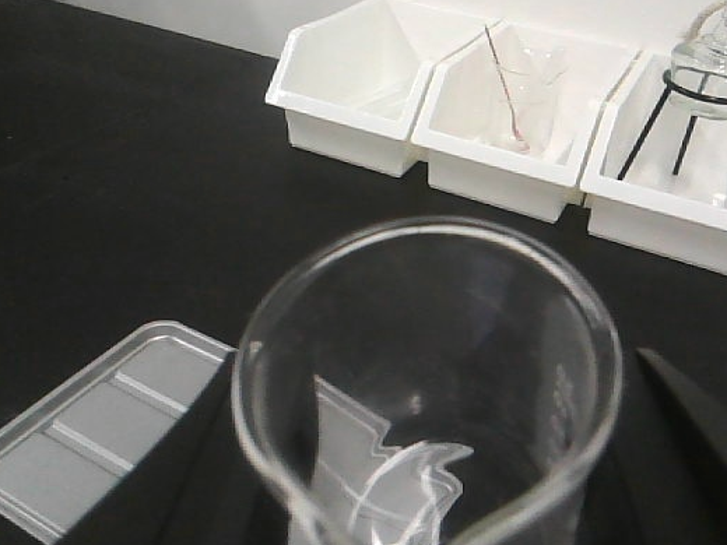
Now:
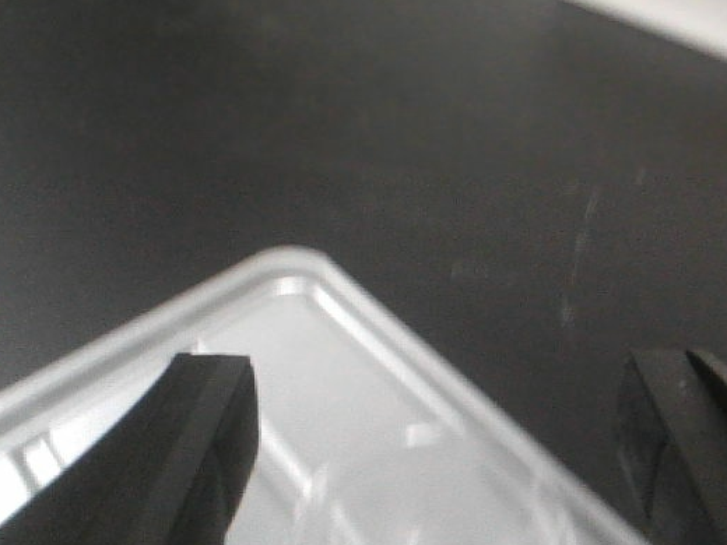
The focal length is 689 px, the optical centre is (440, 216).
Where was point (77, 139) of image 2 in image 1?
[2, 287]
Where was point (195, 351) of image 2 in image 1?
[117, 376]
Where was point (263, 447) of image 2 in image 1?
[164, 404]
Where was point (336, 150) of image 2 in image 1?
[167, 265]
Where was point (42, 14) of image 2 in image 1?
out of view
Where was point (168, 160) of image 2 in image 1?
[65, 289]
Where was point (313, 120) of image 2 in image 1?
[149, 251]
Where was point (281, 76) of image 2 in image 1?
[120, 227]
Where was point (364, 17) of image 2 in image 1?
[166, 178]
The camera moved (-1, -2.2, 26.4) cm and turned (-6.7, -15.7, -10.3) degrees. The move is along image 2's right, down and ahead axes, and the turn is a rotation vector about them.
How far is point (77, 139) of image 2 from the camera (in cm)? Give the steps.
In image 1: (2, 287)
Lens distortion: small
Without the rotation = (2, 287) rotated by (6.7, 15.7, 10.3) degrees = (234, 148)
Disparity in x = 234 - 77 = 157 px
Pixels from centre = 234 - 440 = -206 px
Depth = (focal length * move right - pixels from centre * move ahead) / disparity = (689 * (-1) - (-206) * 26.4) / 157 = (-689 - (-5438.4)) / 157 = 4749.4 / 157 = 30.3 cm
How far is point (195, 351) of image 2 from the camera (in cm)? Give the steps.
In image 1: (117, 376)
Lens distortion: small
Without the rotation = (117, 376) rotated by (6.7, 15.7, 10.3) degrees = (314, 245)
Disparity in x = 314 - 195 = 119 px
Pixels from centre = 314 - 440 = -126 px
Depth = (focal length * move right - pixels from centre * move ahead) / disparity = (689 * (-1) - (-126) * 26.4) / 119 = (-689 - (-3326.4)) / 119 = 2637.4 / 119 = 22.2 cm
